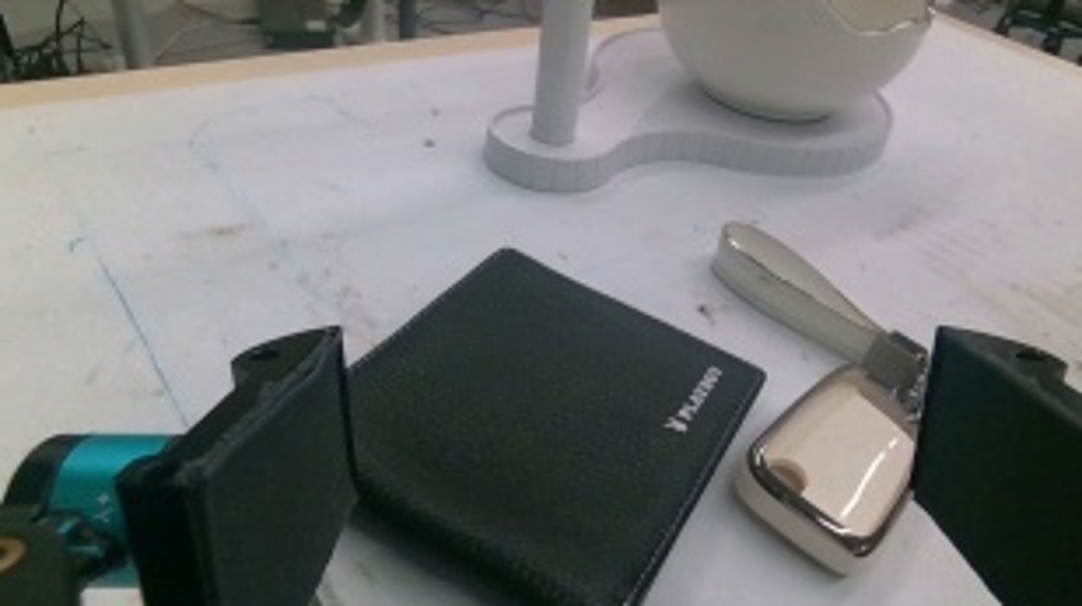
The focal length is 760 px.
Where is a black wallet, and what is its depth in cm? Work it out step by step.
Location: (548, 411)
Opposite edges: (371, 351), (682, 520)
Apparent size = √((682 - 371)² + (520 - 351)²) = 354 px
True size ≈ 9.7 cm
Depth = focal length · true size / apparent size = 760 · 9.7 / 354 = 20.8 cm
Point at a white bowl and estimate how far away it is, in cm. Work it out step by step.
Location: (796, 22)
Opposite edges: (667, 31), (926, 31)
Apparent size = 926 - 667 = 259 px
True size ≈ 11.8 cm
Depth = focal length · true size / apparent size = 760 · 11.8 / 259 = 34.6 cm
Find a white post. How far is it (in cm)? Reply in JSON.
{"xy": [576, 1], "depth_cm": 29.6}
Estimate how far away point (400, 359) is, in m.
0.215
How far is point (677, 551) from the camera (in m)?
0.196
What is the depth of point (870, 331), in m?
0.254
